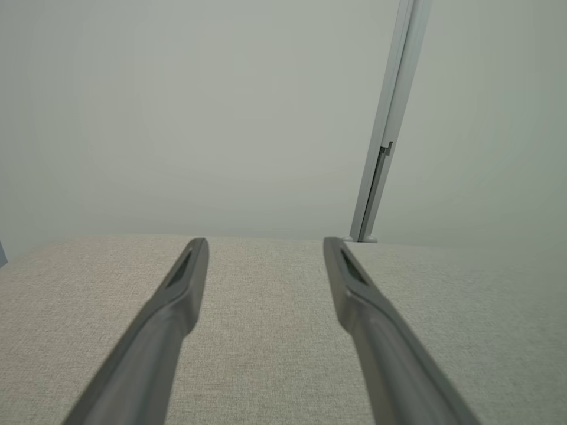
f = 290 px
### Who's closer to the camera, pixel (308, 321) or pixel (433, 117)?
Pixel (308, 321)

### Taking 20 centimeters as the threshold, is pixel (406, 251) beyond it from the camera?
Yes

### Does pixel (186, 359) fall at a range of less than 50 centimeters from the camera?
Yes

